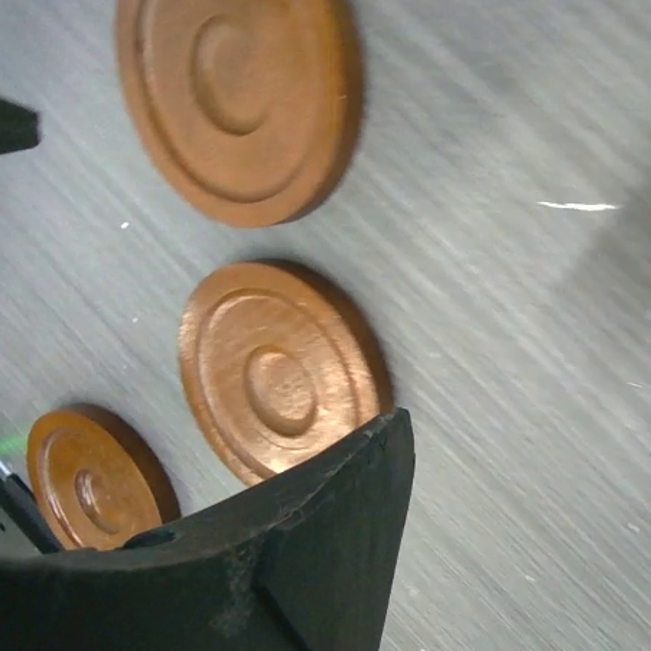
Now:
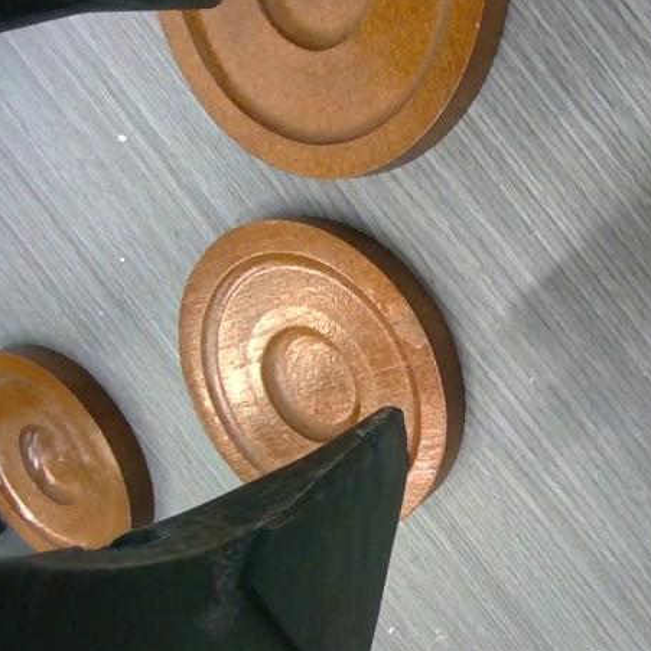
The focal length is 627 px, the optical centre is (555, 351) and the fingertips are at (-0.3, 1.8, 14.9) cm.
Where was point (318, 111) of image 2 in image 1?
[251, 178]
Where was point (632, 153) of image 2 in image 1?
[468, 168]
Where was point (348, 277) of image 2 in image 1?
[291, 298]
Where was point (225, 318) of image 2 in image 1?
[210, 348]
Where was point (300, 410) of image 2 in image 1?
[276, 413]
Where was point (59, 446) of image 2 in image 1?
[106, 485]
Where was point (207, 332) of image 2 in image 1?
[199, 362]
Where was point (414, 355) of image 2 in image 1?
[347, 352]
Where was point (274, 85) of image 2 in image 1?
[219, 165]
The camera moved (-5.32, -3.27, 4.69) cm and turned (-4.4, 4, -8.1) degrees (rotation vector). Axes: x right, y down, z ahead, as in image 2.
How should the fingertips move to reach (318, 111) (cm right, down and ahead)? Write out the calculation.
Match in image 1: (251, 178)
Lens distortion: small
Corrected for the turn = (251, 178) rotated by (4.4, -4, 8.1) degrees = (219, 70)
Shift in x = 219 - 318 = -99 px
Pixels from centre = 219 - 555 = -336 px
Depth = (focal length * move right - pixels from centre * move ahead) / shift = (627 * (-5.32) - (-336) * 4.69) / (-99) = (-3335.64 - (-1575.84)) / (-99) = -1759.8 / (-99) = 17.8 cm
Right of the camera = (x - centre x) * depth / focal length = (318 - 555) * 17.8 / 627 = -6.7 cm
Down from the camera = (y - centre y) * depth / focal length = (111 - 351) * 17.8 / 627 = -6.8 cm
Offset = (right, down, depth) - fingertips = (-6.7, -6.8, 17.8) - (-0.3, 1.8, 14.9) = (-6.4, -8.6, 2.9) cm
Would closing now pinch that exact spot? no
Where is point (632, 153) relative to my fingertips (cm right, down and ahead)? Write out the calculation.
Match in image 1: (468, 168)
Lens distortion: small
Corrected for the turn = (468, 168) rotated by (4.4, -4, 8.1) degrees = (451, 98)
Shift in x = 451 - 632 = -181 px
Pixels from centre = 451 - 555 = -104 px
Depth = (focal length * move right - pixels from centre * move ahead) / shift = (627 * (-5.32) - (-104) * 4.69) / (-181) = (-3335.64 - (-487.76)) / (-181) = -2847.88 / (-181) = 15.7 cm
Right of the camera = (x - centre x) * depth / focal length = (632 - 555) * 15.7 / 627 = 1.9 cm
Down from the camera = (y - centre y) * depth / focal length = (153 - 351) * 15.7 / 627 = -5.0 cm
Offset = (right, down, depth) - fingertips = (1.9, -5.0, 15.7) - (-0.3, 1.8, 14.9) = (2.2, -6.8, 0.8) cm
Would closing now pinch that exact spot? no
